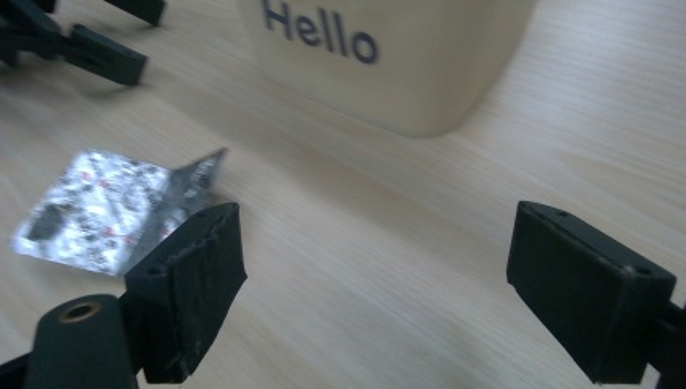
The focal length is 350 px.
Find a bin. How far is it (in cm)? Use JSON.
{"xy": [389, 55], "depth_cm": 15.5}
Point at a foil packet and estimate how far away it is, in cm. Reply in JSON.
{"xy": [104, 211], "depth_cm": 14.8}
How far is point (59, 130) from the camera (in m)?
0.213
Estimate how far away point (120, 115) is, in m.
0.217
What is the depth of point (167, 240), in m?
0.074
